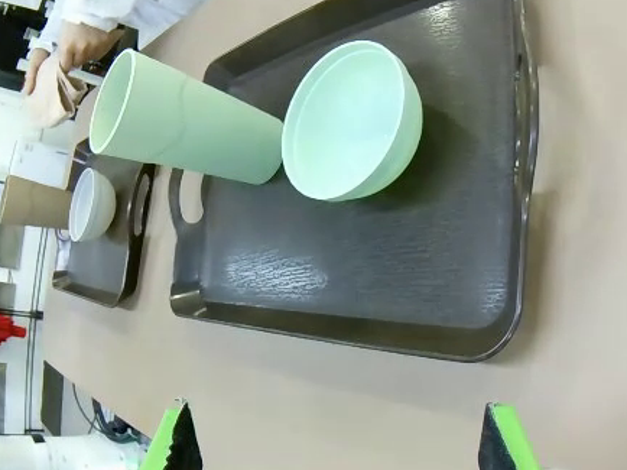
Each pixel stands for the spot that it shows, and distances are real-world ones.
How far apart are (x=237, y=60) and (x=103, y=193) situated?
314 millimetres

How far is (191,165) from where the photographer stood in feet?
1.427

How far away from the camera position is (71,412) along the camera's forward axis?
339.7 cm

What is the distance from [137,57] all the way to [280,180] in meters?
0.170

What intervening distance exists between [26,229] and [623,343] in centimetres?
455.0

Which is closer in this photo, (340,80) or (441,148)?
(441,148)

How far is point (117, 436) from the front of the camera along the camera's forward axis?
934 mm

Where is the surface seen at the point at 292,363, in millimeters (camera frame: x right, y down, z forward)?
(-18, 106, 427)

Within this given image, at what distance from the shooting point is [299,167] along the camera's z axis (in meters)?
0.380

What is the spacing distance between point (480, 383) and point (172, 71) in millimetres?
318

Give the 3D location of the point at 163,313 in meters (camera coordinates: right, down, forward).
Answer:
(-0.180, 0.092, 0.611)

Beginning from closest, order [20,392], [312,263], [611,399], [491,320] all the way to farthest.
[611,399] → [491,320] → [312,263] → [20,392]

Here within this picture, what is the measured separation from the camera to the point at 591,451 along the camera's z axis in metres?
0.238

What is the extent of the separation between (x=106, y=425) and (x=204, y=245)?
628 millimetres

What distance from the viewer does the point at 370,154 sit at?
0.394m

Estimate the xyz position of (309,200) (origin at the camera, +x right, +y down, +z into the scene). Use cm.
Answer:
(-0.3, -2.9, 44.0)

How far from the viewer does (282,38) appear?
19.34 inches

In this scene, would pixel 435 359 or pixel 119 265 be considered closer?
pixel 435 359

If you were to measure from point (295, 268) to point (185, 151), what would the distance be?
0.433ft

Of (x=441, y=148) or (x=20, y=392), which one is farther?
(x=20, y=392)

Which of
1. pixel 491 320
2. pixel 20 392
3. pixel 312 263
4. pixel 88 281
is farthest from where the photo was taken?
pixel 20 392

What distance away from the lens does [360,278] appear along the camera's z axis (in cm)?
38.2

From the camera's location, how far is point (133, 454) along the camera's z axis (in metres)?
0.915
